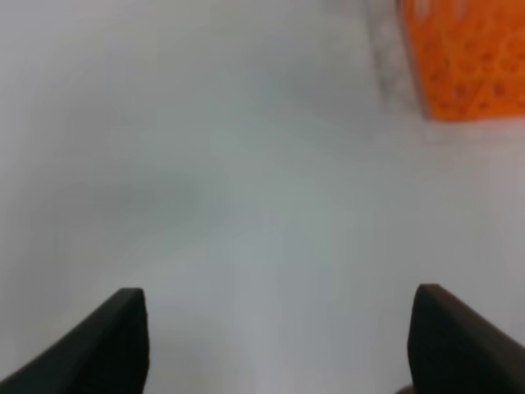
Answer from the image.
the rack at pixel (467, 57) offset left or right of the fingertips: 16.4 cm right.
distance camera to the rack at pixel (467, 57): 41.7 cm.
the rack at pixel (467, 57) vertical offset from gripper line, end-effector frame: 2.2 cm up.
